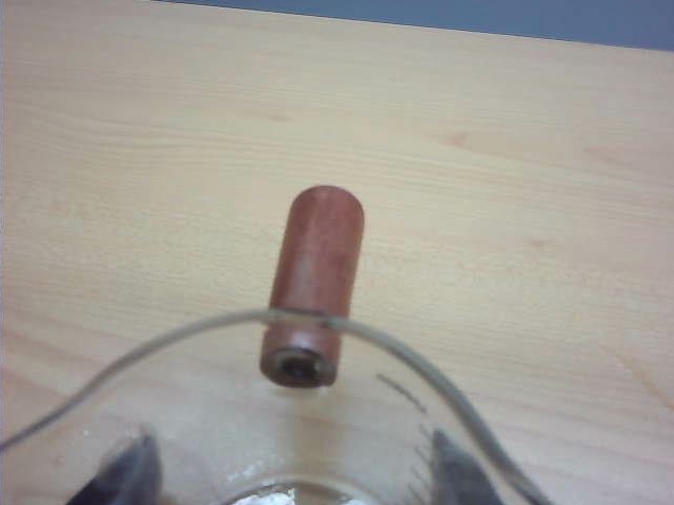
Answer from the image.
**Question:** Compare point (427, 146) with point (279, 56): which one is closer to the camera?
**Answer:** Point (427, 146).

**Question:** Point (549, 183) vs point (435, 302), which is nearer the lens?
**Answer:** Point (435, 302).

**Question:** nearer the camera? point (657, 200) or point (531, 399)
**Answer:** Point (531, 399).

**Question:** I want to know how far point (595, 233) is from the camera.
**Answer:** Approximately 18.7 cm.

